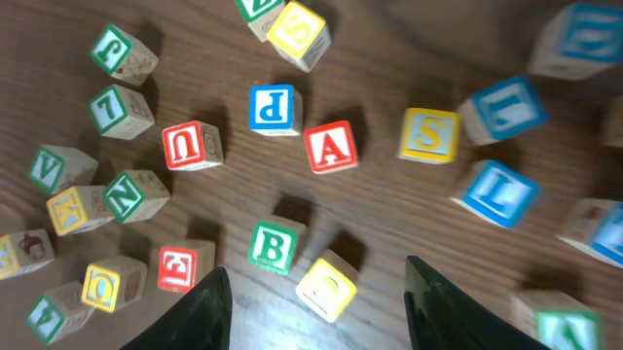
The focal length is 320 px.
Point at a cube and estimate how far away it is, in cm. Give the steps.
Pixel: (502, 111)
Endpoints: (491, 87), (512, 136)
Size in the image = √((512 − 491)² + (136 − 87)²) = 53 px
Physical size ≈ 3.1 cm
Depth = focal length × physical size / size in the image = 320 × 3.1 / 53 = 18.7 cm
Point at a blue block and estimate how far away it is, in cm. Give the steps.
Pixel: (500, 194)
Endpoints: (475, 181), (526, 209)
Size in the image = √((526 − 475)² + (209 − 181)²) = 58 px
Physical size ≈ 3.1 cm
Depth = focal length × physical size / size in the image = 320 × 3.1 / 58 = 17.1 cm
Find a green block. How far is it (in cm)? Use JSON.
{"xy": [46, 317], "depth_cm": 24.4}
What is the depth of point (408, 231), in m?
0.219
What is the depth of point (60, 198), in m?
0.243
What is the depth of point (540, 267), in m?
0.202
